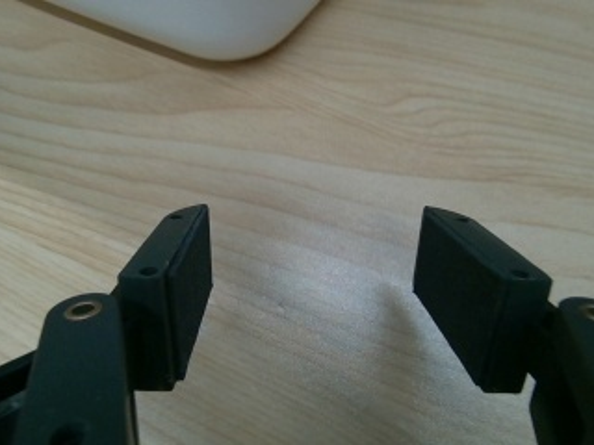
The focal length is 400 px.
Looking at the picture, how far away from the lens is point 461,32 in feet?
0.572

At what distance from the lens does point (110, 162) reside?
13.9 cm

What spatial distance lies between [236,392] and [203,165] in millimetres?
74

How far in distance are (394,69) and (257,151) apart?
0.067 m

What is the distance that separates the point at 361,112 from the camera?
15.1cm

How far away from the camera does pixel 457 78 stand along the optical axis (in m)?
0.160

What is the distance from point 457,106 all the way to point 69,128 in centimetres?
14.5

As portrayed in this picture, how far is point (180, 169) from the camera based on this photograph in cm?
13.7

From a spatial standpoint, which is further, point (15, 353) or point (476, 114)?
point (476, 114)

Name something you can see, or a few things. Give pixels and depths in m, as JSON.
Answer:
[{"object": "bin", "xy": [195, 23], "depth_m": 0.140}]

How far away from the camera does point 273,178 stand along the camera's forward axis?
0.136m

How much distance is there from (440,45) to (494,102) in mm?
36

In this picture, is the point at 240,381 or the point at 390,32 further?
the point at 390,32

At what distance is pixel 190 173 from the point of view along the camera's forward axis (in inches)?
5.38

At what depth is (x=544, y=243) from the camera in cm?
12.5

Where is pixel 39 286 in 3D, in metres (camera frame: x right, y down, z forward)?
(-0.076, 0.019, 0.116)

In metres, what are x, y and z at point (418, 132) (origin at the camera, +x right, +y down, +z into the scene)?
(0.043, -0.032, 0.146)

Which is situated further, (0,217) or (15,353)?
(0,217)
